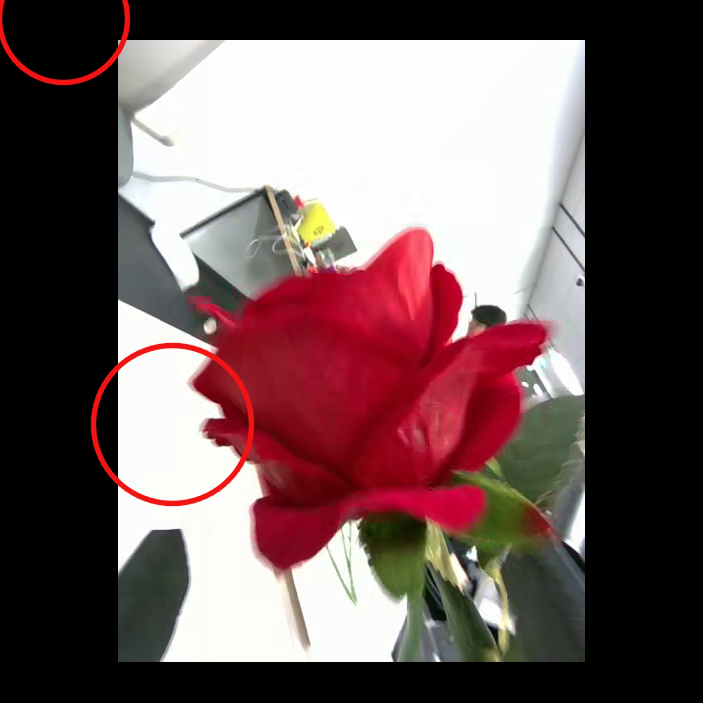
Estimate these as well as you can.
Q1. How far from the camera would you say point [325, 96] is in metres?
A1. 1.8

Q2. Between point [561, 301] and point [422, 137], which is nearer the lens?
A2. point [422, 137]

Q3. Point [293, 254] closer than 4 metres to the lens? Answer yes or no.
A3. Yes.

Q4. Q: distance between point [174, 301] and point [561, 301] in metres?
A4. 3.7

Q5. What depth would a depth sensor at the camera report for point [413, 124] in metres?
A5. 2.1

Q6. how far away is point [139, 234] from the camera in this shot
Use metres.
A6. 2.0

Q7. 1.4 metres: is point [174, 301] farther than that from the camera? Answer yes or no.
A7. Yes.

